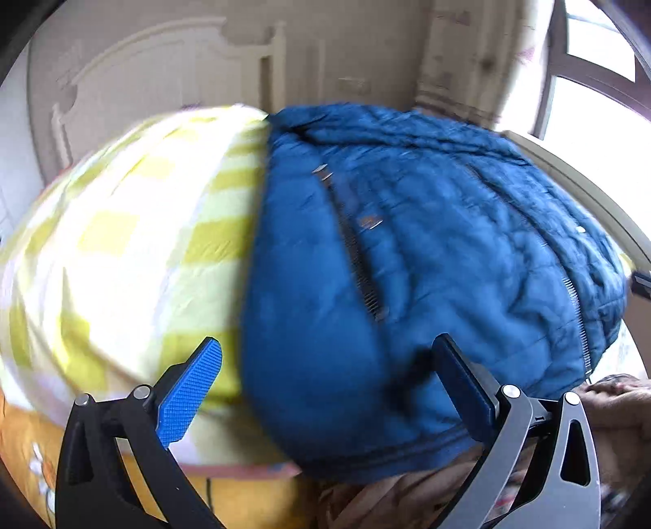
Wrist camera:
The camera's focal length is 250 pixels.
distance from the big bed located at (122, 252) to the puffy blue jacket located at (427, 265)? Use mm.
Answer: roughly 219mm
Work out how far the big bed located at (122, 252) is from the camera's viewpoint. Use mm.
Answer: roughly 147mm
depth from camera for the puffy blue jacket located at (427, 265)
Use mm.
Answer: roughly 142mm
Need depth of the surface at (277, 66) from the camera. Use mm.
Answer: roughly 872mm
